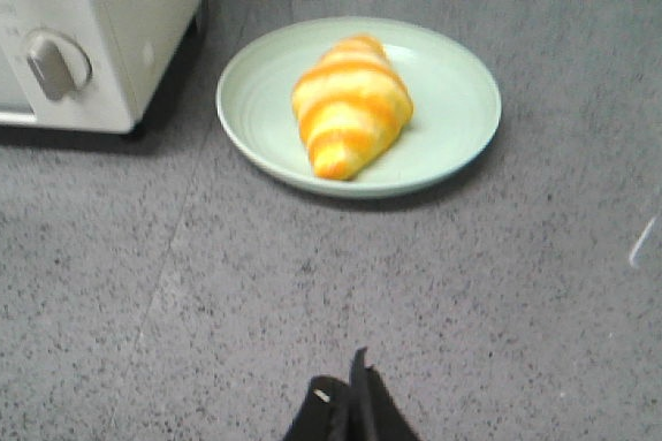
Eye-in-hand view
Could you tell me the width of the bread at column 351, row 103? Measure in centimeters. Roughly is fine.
about 8 cm
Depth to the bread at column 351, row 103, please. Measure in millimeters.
about 361 mm
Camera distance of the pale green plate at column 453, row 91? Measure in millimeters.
about 425 mm
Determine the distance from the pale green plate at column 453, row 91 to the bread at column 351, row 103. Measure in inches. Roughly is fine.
about 4 in
